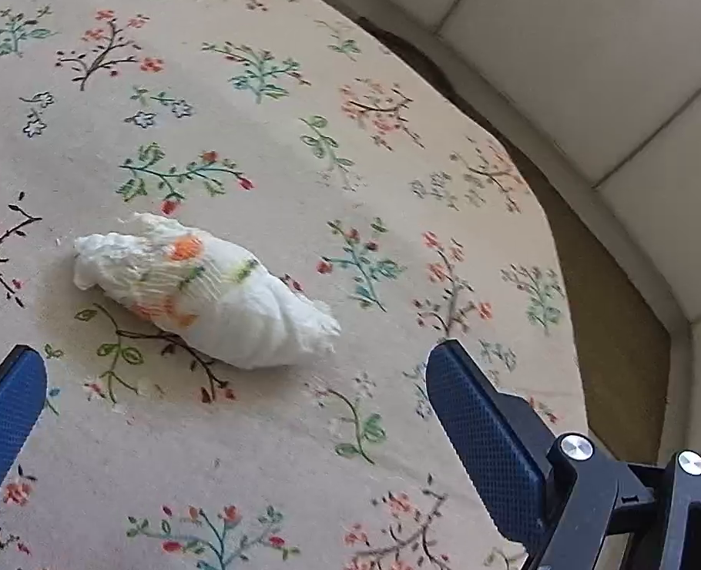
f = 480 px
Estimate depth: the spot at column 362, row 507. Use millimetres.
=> approximately 170 mm
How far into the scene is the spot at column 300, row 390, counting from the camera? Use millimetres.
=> approximately 175 mm
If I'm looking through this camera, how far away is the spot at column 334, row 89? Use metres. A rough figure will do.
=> approximately 0.24 m
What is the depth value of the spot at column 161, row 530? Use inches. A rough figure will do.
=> approximately 5 in
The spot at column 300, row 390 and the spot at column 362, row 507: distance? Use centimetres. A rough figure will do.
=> approximately 5 cm
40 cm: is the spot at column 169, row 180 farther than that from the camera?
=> no
